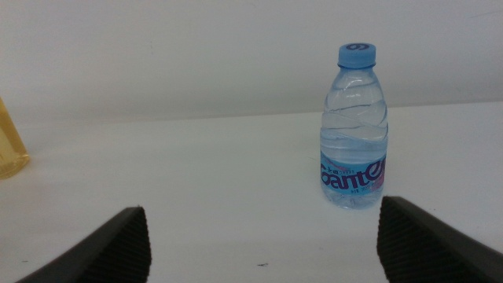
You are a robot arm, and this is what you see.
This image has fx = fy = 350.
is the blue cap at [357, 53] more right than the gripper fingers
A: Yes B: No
A
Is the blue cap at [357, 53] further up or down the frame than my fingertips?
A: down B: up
B
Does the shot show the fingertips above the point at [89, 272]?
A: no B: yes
B
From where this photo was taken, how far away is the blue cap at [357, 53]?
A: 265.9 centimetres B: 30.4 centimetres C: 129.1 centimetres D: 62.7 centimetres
B
